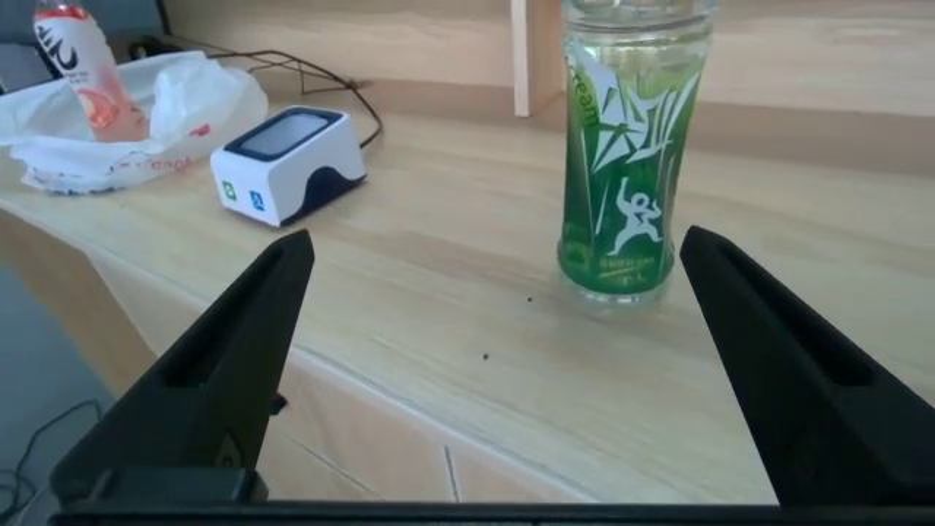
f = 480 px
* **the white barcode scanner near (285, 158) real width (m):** 0.14
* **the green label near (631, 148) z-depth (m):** 0.22
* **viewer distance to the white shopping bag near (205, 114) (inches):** 21
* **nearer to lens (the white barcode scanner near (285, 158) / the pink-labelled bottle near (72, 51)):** white barcode scanner
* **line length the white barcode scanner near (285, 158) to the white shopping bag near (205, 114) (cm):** 23
